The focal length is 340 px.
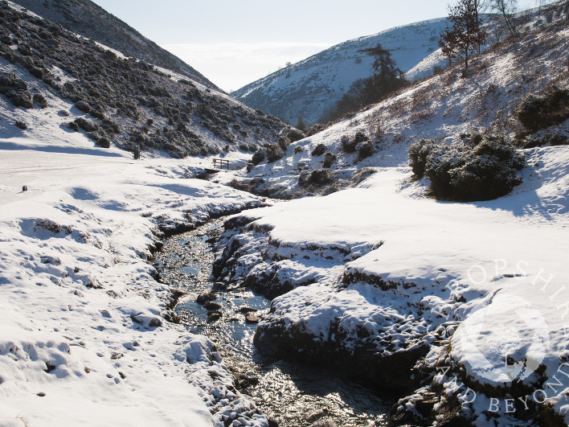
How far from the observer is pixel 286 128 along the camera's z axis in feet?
215

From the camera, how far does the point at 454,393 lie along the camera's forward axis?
5868mm

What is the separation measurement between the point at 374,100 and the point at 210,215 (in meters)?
31.5

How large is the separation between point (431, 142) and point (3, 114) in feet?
128

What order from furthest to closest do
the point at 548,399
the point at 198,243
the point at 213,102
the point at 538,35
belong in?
the point at 213,102, the point at 538,35, the point at 198,243, the point at 548,399

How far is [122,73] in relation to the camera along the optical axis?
5652cm

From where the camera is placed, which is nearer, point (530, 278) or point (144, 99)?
point (530, 278)

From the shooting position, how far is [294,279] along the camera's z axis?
1139cm

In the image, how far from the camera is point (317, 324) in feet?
28.8

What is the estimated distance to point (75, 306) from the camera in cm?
876

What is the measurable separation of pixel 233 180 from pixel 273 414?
2734cm

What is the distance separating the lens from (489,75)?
90.9ft

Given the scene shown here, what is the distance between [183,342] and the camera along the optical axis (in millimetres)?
8567

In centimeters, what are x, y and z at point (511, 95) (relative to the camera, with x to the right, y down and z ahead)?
(1548, -807, 2373)

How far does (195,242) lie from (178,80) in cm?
6161

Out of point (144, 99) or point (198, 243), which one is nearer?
point (198, 243)

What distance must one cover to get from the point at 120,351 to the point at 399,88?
4346 cm

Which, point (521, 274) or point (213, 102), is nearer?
point (521, 274)

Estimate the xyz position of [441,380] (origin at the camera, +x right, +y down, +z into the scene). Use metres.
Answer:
(2.84, 3.02, 6.26)

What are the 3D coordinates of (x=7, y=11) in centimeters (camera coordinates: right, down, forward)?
(-4020, -2929, 4873)

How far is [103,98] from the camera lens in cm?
4638

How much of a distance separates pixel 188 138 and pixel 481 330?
166 ft

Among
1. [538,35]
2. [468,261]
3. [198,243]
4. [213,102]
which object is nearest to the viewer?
[468,261]
